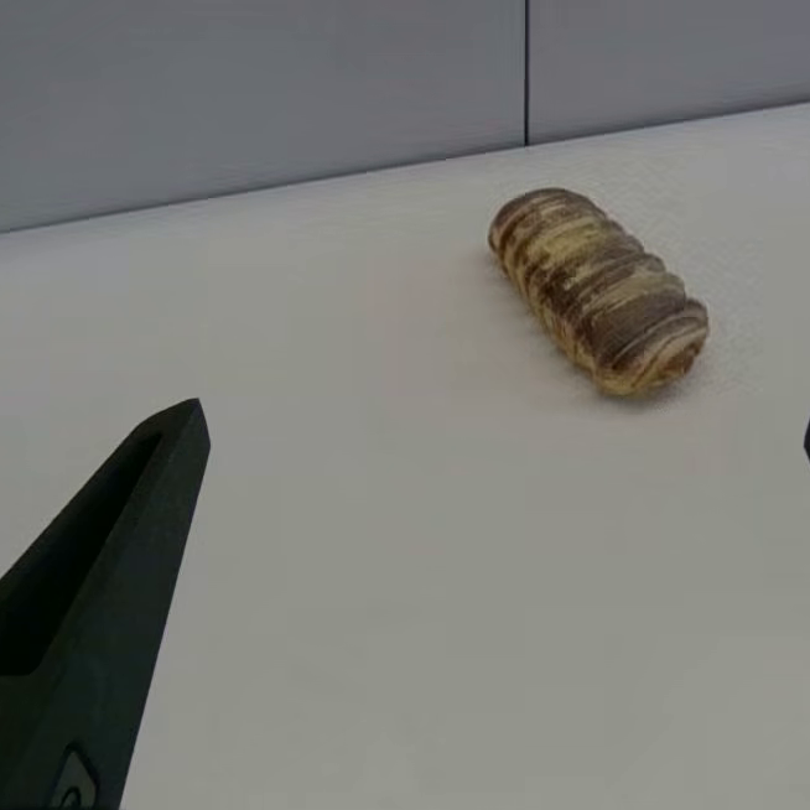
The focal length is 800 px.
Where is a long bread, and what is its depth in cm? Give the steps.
Pixel: (598, 290)
Opposite edges: (549, 336), (641, 244)
Size in pixels = √((641 - 549)² + (336 - 244)²) = 130 px
Real size ≈ 6.7 cm
Depth = focal length × real size / size in pixels = 800 × 6.7 / 130 = 41.2 cm
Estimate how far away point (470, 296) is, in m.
0.471
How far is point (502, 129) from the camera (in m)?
0.552
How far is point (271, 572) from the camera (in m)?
0.365
